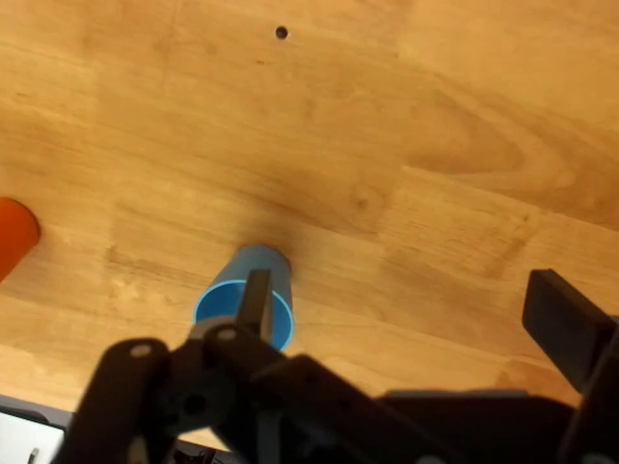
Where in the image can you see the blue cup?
(255, 260)

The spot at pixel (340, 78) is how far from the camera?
368 mm

